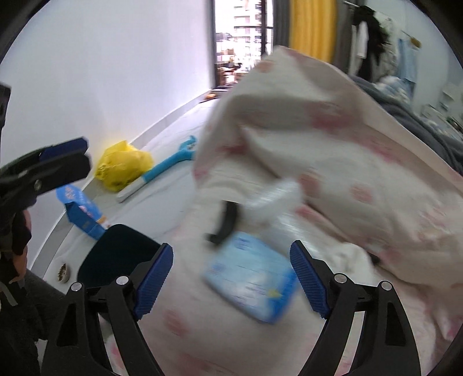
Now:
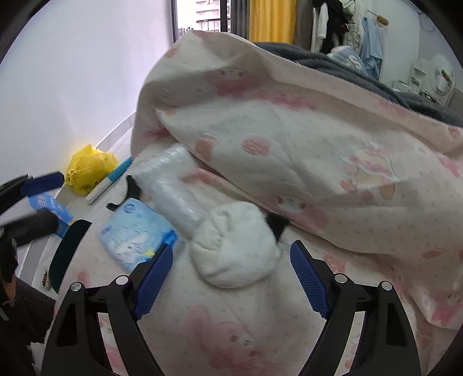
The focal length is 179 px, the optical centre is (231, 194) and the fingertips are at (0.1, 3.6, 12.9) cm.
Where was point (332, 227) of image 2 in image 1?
[401, 264]
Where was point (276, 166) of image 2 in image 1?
[376, 214]
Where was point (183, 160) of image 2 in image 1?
[296, 196]
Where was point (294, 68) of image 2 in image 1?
[386, 119]
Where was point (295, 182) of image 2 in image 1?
[387, 229]
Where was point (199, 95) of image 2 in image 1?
[295, 122]
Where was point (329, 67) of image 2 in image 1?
[402, 115]
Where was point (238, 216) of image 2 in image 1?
[353, 259]
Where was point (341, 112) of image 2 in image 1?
[417, 169]
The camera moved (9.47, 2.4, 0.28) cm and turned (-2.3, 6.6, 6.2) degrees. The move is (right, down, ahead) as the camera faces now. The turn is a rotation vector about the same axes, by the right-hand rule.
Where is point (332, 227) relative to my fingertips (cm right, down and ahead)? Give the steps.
Same point in image 1: (401, 264)
Lens distortion: too large to triangulate
Estimated depth ≈ 14.0 cm
Right of the camera ≈ 9.1 cm
Down from the camera ≈ 2.9 cm
From the fingertips = (right, down, depth) − fingertips = (9.1, 2.9, 14.0) − (0.1, 3.6, 12.9) = (9.0, -0.7, 1.1) cm
Between the fingers? no
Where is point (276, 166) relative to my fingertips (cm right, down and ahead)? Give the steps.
Same point in image 1: (376, 214)
Lens distortion: too large to triangulate
Estimated depth ≈ 15.1 cm
Right of the camera ≈ 3.9 cm
Down from the camera ≈ -2.5 cm
From the fingertips = (right, down, depth) − fingertips = (3.9, -2.5, 15.1) − (0.1, 3.6, 12.9) = (3.8, -6.1, 2.2) cm
Between the fingers? no
